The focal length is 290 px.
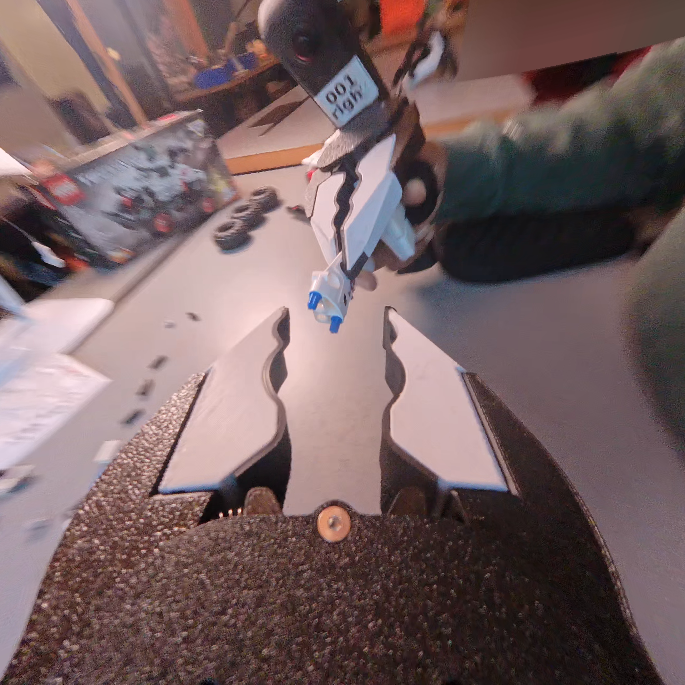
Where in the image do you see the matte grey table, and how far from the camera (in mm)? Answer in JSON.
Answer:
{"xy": [519, 370], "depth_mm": 216}

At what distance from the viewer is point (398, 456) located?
71mm

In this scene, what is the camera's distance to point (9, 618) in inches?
6.80

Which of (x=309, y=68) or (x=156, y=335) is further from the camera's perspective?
(x=156, y=335)

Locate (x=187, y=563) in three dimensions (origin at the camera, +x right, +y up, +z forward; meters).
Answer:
(-0.025, -0.036, 0.047)

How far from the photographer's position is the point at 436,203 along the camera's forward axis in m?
0.21

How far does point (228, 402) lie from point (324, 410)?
0.493 feet

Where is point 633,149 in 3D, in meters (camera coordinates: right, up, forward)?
(0.241, 0.159, 0.238)

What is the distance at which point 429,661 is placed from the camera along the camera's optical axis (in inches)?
1.50

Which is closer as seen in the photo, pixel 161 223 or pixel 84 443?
pixel 84 443

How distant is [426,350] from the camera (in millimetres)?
105

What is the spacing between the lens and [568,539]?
0.05 metres

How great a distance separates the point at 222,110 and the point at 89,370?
10.924ft

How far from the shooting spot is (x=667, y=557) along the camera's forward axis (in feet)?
0.46

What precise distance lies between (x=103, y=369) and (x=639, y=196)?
555 millimetres

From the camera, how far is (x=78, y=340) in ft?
1.17

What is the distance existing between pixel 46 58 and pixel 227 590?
486.8cm

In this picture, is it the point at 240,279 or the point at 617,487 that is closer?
the point at 617,487
